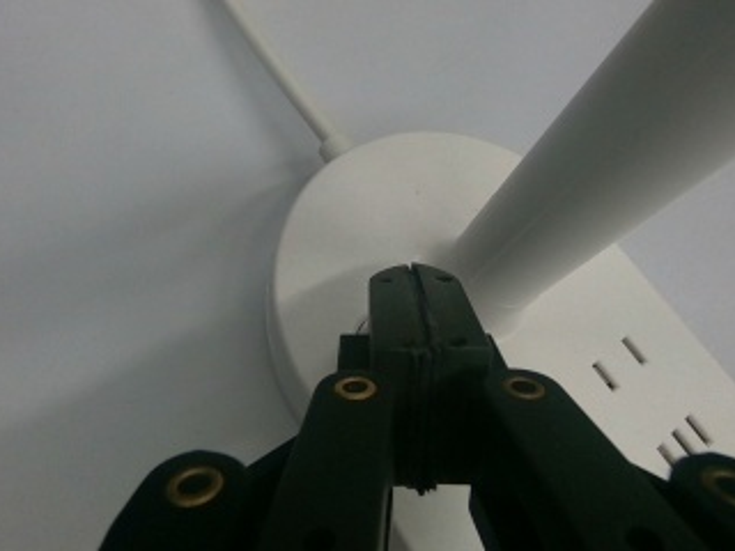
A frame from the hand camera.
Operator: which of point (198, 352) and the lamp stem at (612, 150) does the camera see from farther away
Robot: point (198, 352)
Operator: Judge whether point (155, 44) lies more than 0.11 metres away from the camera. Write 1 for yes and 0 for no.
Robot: 1
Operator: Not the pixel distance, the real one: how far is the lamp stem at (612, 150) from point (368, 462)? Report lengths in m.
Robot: 0.052 metres
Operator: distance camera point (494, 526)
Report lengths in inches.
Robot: 2.7 inches
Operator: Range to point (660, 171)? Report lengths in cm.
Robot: 6.7 centimetres
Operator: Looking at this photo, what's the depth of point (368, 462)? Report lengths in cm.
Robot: 5.7 centimetres
